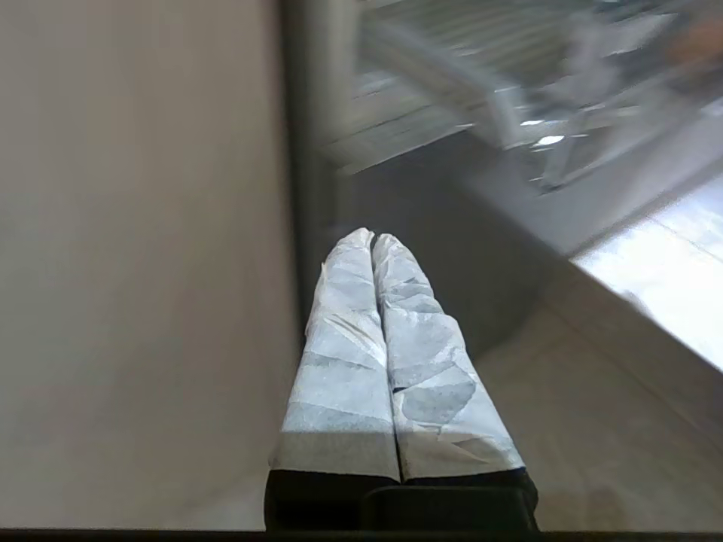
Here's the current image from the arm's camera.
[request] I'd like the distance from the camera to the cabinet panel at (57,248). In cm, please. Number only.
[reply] 46.1
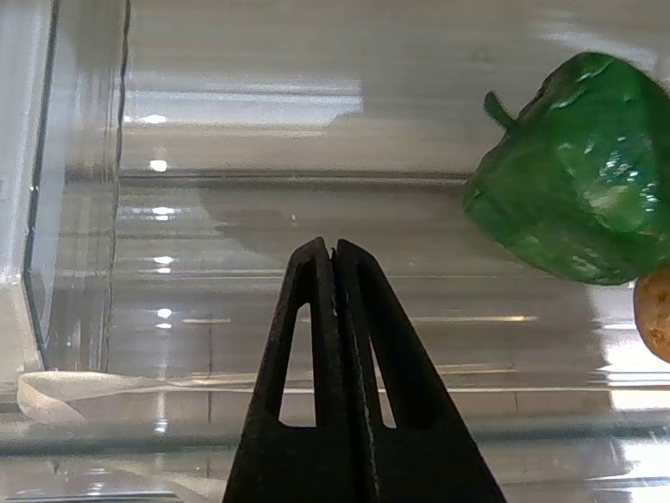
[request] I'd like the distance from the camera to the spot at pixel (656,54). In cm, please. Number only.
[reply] 31.0
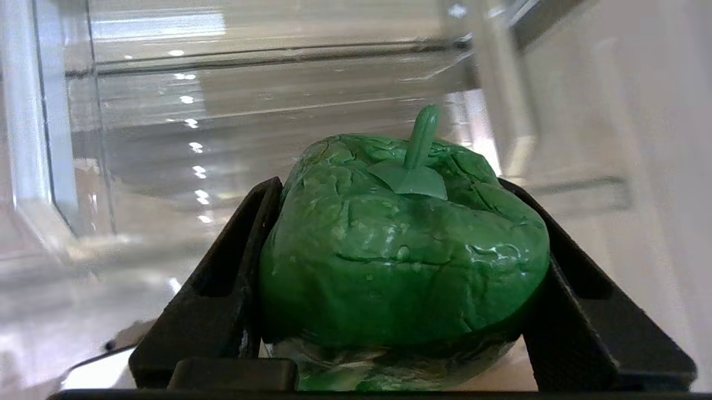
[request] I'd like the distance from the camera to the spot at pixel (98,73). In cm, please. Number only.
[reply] 38.1
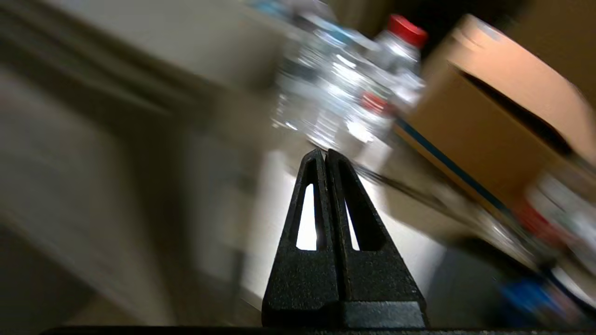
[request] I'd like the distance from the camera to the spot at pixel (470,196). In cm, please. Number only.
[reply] 57.1
